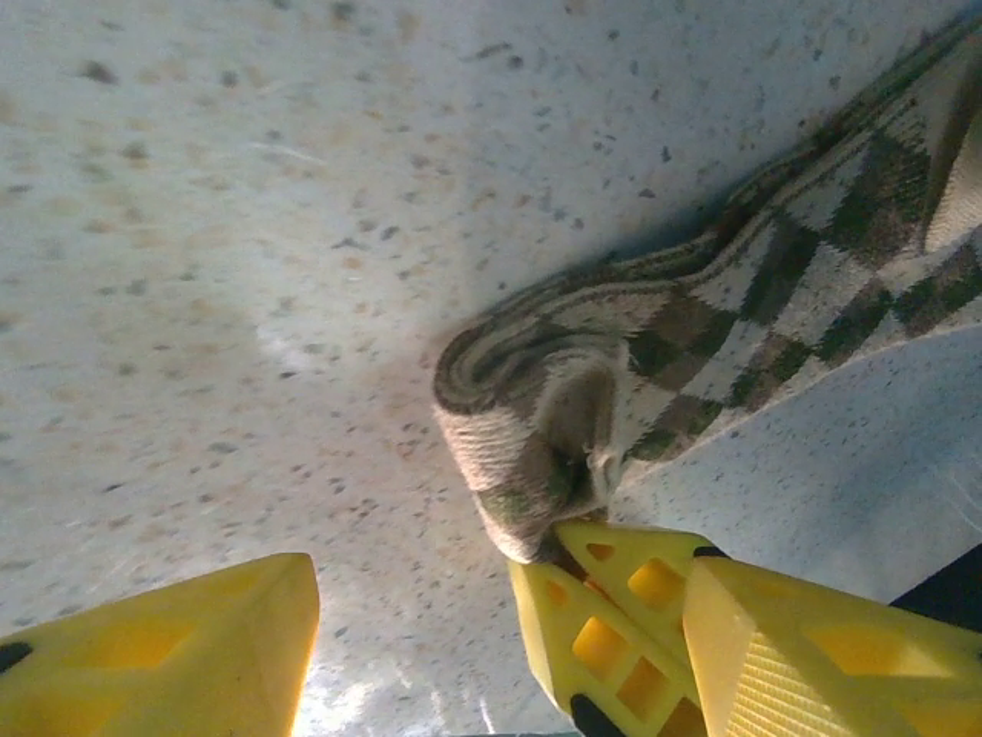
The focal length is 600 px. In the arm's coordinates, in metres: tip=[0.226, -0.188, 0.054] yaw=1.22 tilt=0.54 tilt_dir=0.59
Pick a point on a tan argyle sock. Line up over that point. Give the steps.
Tan argyle sock: pixel (737, 307)
Spot straight below the gripper: (406, 398)
Error right in the picture ≈ 0.073 m
Error up in the picture ≈ 0.007 m
Picture right, in the arm's axes = (cos(yaw), sin(yaw)) = (cos(1.22), sin(1.22)) = (0.344, 0.939)
Picture up, in the arm's axes = (-sin(yaw), cos(yaw)) = (-0.939, 0.344)
Move = error right · picture right + error up · picture up = 0.073 · (0.344, 0.939) + 0.007 · (-0.939, 0.344) = (0.019, 0.071) m
Goal = tip + move = (0.226, -0.188) + (0.019, 0.071) = (0.245, -0.117) m
Distance to move = √(0.019² + 0.071²) = 0.073 m
Lined up before moving (within 0.02 m)? 0.073 ≥ 0.02, so no
